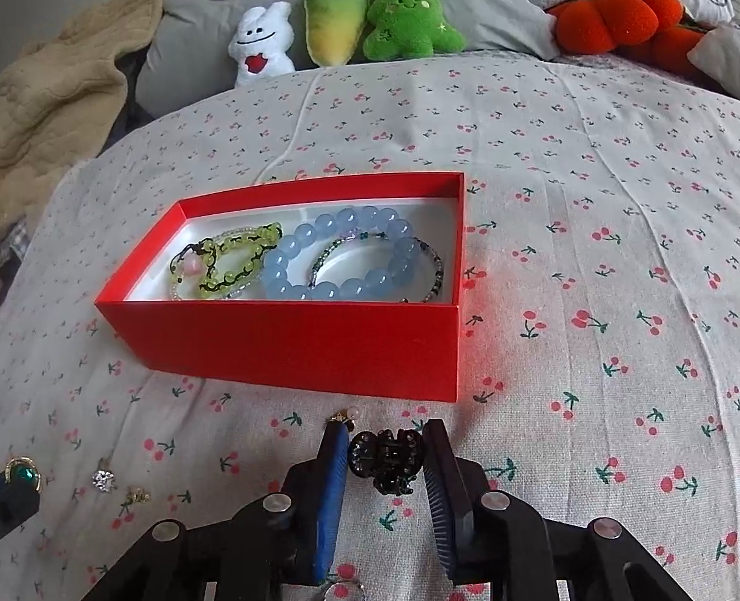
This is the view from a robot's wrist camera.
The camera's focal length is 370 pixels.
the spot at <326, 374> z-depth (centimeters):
15
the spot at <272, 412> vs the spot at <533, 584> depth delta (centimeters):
11
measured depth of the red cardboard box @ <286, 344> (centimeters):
14
